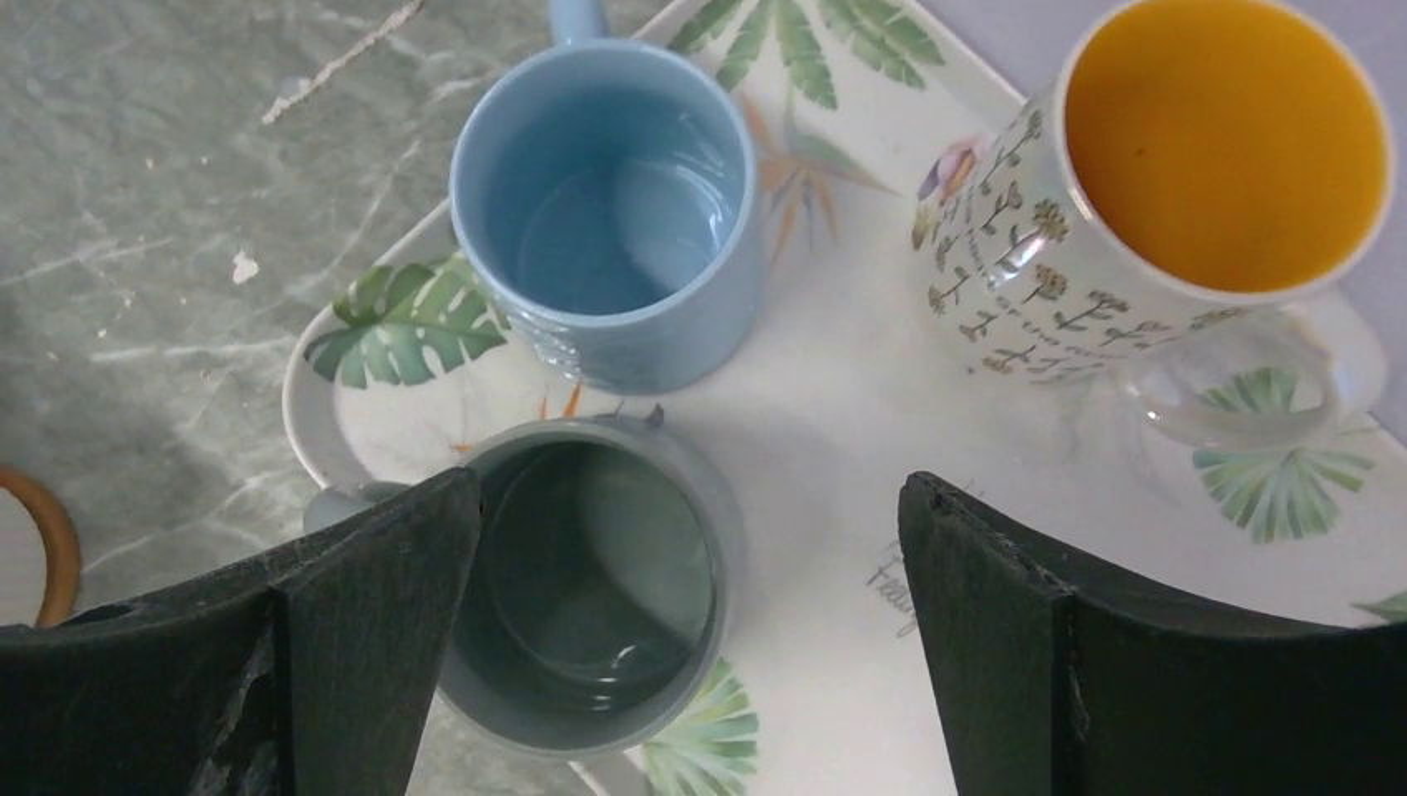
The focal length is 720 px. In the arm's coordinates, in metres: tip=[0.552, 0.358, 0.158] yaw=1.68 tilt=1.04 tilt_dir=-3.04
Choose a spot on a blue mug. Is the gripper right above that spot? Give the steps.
Blue mug: at (606, 201)
Going straight down, the gripper lands at: (702, 501)
Gap right in the image ≈ -0.039 m
Gap up in the image ≈ 0.121 m
Image right, in the arm's axes = (cos(yaw), sin(yaw)) = (cos(1.68), sin(1.68)) = (-0.109, 0.994)
Image up, in the arm's axes = (-sin(yaw), cos(yaw)) = (-0.994, -0.109)
Move = gap right · image right + gap up · image up = -0.039 · (-0.109, 0.994) + 0.121 · (-0.994, -0.109) = (-0.116, -0.052) m
Goal = tip + move = (0.552, 0.358) + (-0.116, -0.052) = (0.436, 0.306) m
Distance to move = √((-0.116)² + (-0.052)²) = 0.127 m
Lined up (within 0.02 m)? 0.127 ≥ 0.02, so no
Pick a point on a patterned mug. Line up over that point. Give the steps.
Patterned mug: at (1162, 183)
Going straight down, the gripper lands at: (702, 501)
Gap right in the image ≈ 0.155 m
Gap up in the image ≈ 0.104 m
Image right, in the arm's axes = (cos(yaw), sin(yaw)) = (cos(1.68), sin(1.68)) = (-0.109, 0.994)
Image up, in the arm's axes = (-sin(yaw), cos(yaw)) = (-0.994, -0.109)
Move = gap right · image right + gap up · image up = 0.155 · (-0.109, 0.994) + 0.104 · (-0.994, -0.109) = (-0.120, 0.143) m
Goal = tip + move = (0.552, 0.358) + (-0.120, 0.143) = (0.432, 0.501) m
Distance to move = √((-0.120)² + 0.143²) = 0.187 m
Already lined up (within 0.02 m)? 0.187 ≥ 0.02, so no
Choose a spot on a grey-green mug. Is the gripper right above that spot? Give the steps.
Grey-green mug: at (588, 581)
Going straight down, the gripper lands at: (702, 501)
Gap right in the image ≈ -0.042 m
Gap up in the image ≈ -0.030 m
Image right, in the arm's axes = (cos(yaw), sin(yaw)) = (cos(1.68), sin(1.68)) = (-0.109, 0.994)
Image up, in the arm's axes = (-sin(yaw), cos(yaw)) = (-0.994, -0.109)
Move = gap right · image right + gap up · image up = -0.042 · (-0.109, 0.994) + (-0.030) · (-0.994, -0.109) = (0.034, -0.038) m
Goal = tip + move = (0.552, 0.358) + (0.034, -0.038) = (0.586, 0.320) m
Distance to move = √(0.034² + (-0.038)²) = 0.051 m
Lined up (within 0.02 m)? 0.051 ≥ 0.02, so no
